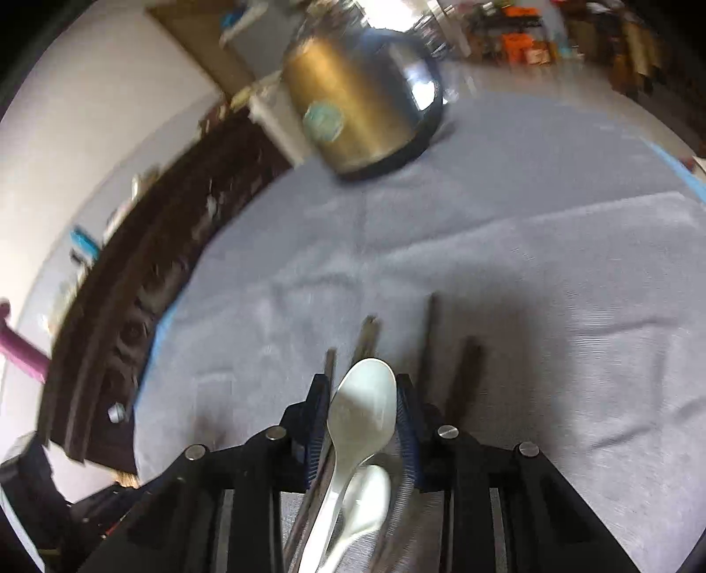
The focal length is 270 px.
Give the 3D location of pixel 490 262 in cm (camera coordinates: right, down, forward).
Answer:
(9.7, -3.5, 18.0)

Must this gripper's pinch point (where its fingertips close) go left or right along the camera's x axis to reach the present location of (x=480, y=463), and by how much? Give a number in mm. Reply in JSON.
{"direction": "right", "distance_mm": 33}

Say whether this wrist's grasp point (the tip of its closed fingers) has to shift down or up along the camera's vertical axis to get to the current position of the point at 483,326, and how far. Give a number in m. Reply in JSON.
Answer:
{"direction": "up", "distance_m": 0.026}

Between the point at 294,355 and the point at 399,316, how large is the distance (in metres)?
0.097

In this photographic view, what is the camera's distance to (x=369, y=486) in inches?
5.24

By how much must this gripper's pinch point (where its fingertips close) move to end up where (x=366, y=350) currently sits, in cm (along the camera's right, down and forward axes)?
(0.5, -0.8, 6.5)

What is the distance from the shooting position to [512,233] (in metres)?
0.181

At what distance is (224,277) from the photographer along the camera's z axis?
387 mm

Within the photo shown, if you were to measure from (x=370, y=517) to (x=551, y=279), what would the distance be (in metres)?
0.189

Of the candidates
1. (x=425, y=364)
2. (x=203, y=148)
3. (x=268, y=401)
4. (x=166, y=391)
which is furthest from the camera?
(x=203, y=148)

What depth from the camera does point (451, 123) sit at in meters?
0.314

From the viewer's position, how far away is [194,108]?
4.405 ft

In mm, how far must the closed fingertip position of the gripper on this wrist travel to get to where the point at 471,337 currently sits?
80

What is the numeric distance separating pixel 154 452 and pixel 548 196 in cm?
56.3

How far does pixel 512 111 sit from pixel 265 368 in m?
0.467

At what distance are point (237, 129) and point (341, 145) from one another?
54.4 centimetres

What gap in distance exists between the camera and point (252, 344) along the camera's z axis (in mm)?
266

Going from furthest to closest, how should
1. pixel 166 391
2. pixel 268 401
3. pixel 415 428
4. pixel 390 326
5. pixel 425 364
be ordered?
pixel 166 391 > pixel 268 401 > pixel 390 326 > pixel 425 364 > pixel 415 428

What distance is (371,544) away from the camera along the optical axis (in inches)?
4.74

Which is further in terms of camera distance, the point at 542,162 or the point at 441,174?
the point at 441,174

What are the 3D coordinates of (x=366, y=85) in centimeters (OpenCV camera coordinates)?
(1.0, -25.1, 22.4)

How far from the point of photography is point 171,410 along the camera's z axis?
0.961 ft

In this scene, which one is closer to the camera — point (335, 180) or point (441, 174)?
point (441, 174)

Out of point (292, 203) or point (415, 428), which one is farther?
point (292, 203)

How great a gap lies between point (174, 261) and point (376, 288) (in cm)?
46.9

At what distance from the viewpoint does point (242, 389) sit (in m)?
0.242

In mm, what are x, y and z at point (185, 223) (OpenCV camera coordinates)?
(-374, -189, 482)
